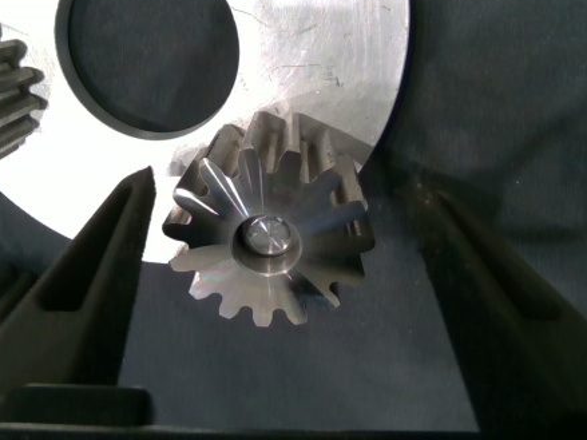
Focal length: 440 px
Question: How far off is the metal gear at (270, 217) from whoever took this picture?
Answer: 0.106 m

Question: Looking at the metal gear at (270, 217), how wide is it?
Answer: 0.045 m

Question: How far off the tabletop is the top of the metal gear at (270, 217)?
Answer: 0.040 m

